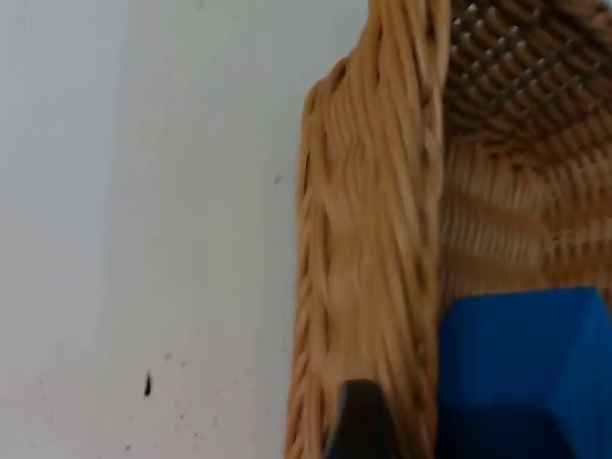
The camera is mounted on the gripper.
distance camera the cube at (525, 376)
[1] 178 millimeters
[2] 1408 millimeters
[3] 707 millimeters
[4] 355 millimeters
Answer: [1] 178 millimeters
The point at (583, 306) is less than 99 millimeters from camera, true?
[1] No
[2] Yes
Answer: [1] No
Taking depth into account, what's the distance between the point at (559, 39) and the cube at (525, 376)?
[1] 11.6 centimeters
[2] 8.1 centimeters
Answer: [1] 11.6 centimeters
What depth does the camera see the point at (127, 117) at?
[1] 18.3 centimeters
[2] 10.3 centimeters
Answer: [1] 18.3 centimeters
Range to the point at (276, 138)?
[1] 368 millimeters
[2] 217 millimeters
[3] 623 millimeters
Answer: [2] 217 millimeters
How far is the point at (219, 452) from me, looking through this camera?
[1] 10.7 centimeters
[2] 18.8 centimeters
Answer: [2] 18.8 centimeters
